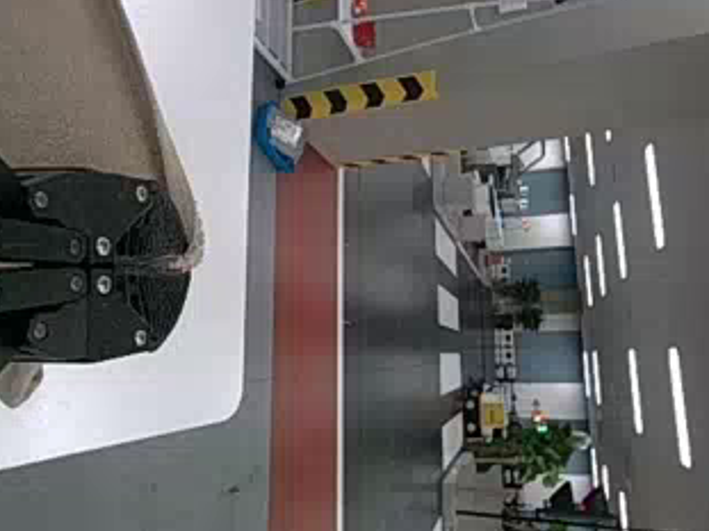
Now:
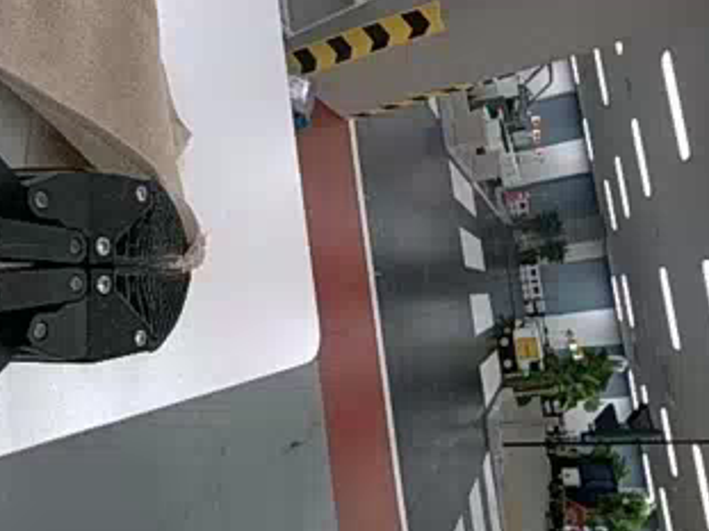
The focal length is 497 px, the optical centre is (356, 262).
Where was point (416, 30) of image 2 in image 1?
[410, 95]
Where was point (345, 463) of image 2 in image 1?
[285, 515]
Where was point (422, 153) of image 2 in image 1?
[409, 208]
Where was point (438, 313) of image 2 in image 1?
[406, 368]
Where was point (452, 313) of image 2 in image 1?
[420, 369]
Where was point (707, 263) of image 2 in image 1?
[673, 351]
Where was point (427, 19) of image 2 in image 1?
[421, 86]
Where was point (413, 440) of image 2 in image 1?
[362, 498]
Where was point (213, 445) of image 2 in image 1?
[144, 482]
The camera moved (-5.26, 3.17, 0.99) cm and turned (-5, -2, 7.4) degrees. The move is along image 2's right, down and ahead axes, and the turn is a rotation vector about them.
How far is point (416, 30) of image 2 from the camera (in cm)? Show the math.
Match in image 1: (410, 95)
Lens distortion: small
Without the rotation = (410, 95) rotated by (5, 2, -7.4) degrees = (404, 37)
Parallax in x = 404 - 416 = -12 px
Pixels from centre = 404 - 356 = 48 px
Depth = (focal length * move right - pixels from centre * move ahead) / parallax = (497 * (-5.26) - 48 * 0.99) / (-12) = (-2614.22 - 47.52) / (-12) = -2661.74 / (-12) = 221.8 cm
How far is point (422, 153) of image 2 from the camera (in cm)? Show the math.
Match in image 1: (409, 208)
Lens distortion: small
Without the rotation = (409, 208) rotated by (5, 2, -7.4) degrees = (417, 156)
Parallax in x = 417 - 422 = -5 px, too small to triangulate
Estimated depth ≈ 530.2 cm
